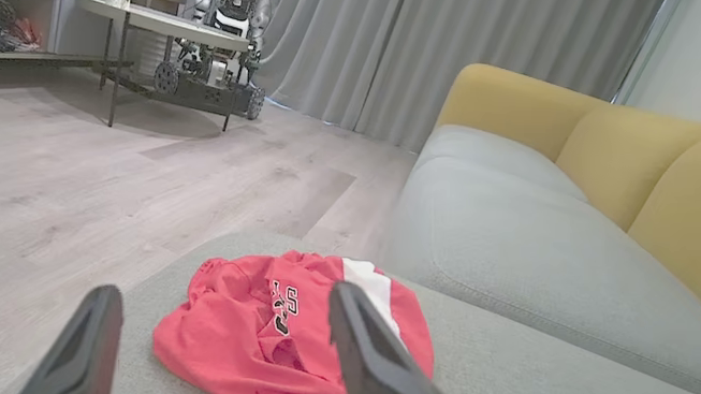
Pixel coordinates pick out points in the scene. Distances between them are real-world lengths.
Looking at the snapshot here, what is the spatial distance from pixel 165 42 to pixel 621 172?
247.4 centimetres

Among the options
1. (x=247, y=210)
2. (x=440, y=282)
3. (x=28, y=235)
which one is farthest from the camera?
(x=247, y=210)

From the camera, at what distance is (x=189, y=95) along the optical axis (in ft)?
9.624

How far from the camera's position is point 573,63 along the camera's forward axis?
3.768m

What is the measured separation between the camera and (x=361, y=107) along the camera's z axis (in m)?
4.042

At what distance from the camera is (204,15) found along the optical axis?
9.691 ft

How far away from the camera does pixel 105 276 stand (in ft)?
3.463

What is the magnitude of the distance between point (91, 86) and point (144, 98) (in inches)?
11.39

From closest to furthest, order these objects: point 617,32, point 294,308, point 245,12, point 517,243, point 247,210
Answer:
point 294,308 → point 517,243 → point 247,210 → point 245,12 → point 617,32

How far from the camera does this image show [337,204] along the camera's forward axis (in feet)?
7.048

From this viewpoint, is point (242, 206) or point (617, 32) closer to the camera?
point (242, 206)

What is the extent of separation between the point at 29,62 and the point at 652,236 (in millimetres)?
2890

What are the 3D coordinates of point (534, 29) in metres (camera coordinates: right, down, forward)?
(1.117, -1.040, 3.768)

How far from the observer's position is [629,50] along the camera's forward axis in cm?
370.6

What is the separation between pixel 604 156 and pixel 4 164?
2113 millimetres

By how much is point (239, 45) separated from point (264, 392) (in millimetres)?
2204

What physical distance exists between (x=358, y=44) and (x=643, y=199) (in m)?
2.558

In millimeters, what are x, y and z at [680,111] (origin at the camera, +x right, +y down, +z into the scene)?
(1409, -362, 2696)

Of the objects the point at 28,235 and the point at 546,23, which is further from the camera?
the point at 546,23

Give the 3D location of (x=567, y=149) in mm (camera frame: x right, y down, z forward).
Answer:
(992, -210, 2797)

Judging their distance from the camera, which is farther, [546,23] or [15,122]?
[546,23]

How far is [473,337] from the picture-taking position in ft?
1.709

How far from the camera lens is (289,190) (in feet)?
6.878
